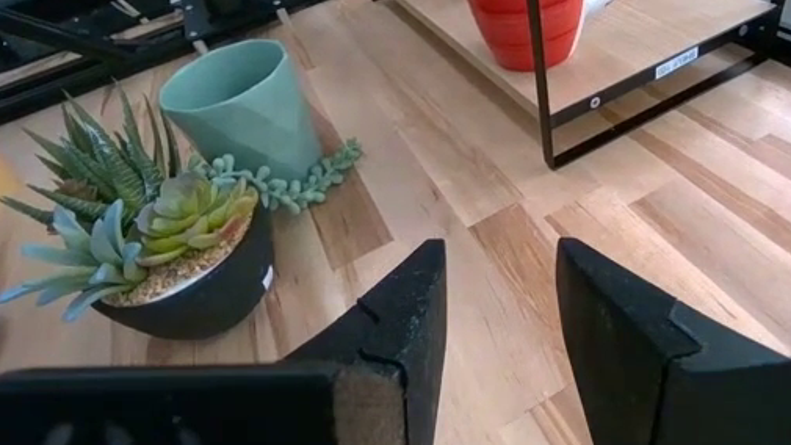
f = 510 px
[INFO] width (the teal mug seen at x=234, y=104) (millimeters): 77
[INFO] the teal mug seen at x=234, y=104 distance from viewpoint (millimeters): 312
